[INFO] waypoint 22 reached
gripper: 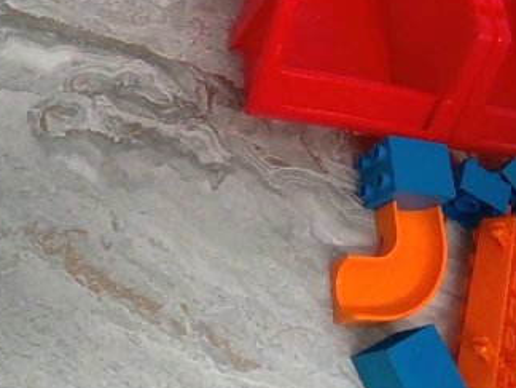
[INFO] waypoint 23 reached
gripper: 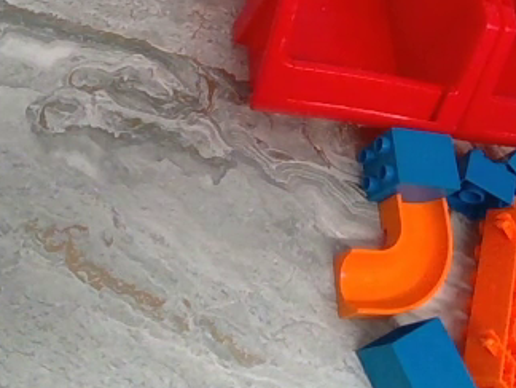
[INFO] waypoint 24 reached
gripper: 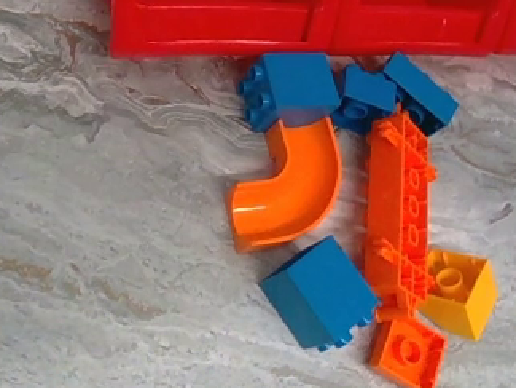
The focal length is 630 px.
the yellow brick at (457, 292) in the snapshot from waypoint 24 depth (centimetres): 32.8
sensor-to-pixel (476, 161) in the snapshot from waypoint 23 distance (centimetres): 34.9
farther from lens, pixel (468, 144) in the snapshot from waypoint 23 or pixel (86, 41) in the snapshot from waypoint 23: pixel (468, 144) in the snapshot from waypoint 23
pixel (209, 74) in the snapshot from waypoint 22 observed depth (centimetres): 34.5
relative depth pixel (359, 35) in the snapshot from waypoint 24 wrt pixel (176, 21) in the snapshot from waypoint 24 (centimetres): 4.9
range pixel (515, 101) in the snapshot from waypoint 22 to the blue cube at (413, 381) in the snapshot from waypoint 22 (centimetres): 22.8
